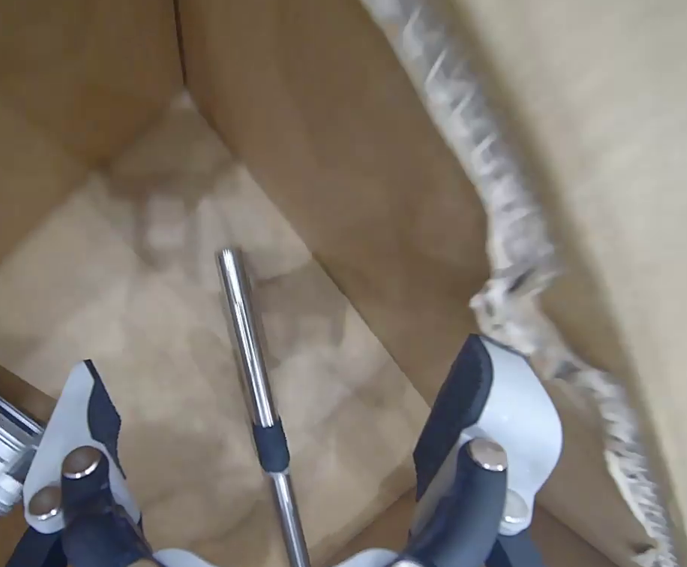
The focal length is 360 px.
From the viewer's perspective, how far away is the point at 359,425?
25.1 centimetres

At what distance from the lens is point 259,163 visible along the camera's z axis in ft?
0.626

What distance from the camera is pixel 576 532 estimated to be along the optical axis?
0.183 meters

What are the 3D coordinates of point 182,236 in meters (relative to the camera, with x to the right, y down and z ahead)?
(-0.091, -0.026, 0.198)

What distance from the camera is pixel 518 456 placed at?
3.19 inches

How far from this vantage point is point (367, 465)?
0.257 metres

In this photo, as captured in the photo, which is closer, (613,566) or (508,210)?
(508,210)

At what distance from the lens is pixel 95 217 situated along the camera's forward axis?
181 millimetres

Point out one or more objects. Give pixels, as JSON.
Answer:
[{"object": "black band", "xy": [272, 447]}]

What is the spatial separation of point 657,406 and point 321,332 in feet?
0.547

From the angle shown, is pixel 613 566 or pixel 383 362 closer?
pixel 613 566

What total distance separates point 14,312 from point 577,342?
24.5cm

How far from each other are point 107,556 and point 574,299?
0.365 ft

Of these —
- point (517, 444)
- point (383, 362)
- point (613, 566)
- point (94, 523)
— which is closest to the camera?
point (94, 523)

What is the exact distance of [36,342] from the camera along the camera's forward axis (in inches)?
6.78

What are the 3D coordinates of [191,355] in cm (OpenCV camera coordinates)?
(-9.0, 4.3, 20.2)

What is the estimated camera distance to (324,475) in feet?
0.803

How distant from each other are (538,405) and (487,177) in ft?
0.177
